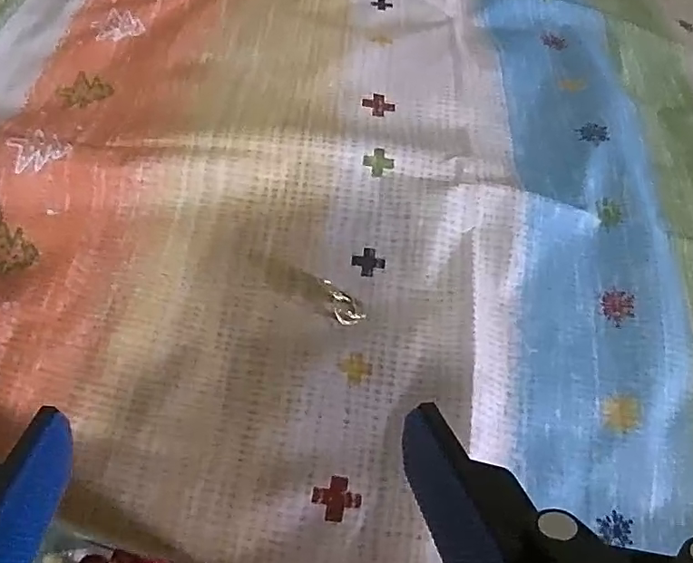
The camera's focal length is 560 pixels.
Input: Estimate the true distance between the point at (157, 357) and the point at (235, 120).
Output: 14 cm
Input: Not the pixel distance, the real one: how far is the point at (36, 62) from the point at (151, 93)?
Output: 10 cm
Input: Distance between the point at (214, 432) and the point at (571, 478) please
Output: 16 cm
Input: Please report the distance between the lens and the point at (214, 432).
Output: 22 cm
Input: The point at (235, 120) or the point at (194, 308), which one's closer?
Output: the point at (194, 308)
Input: what depth is the point at (571, 478) at
Output: 23 cm
Input: I'd like the distance from the camera to the point at (36, 62).
Output: 33 cm
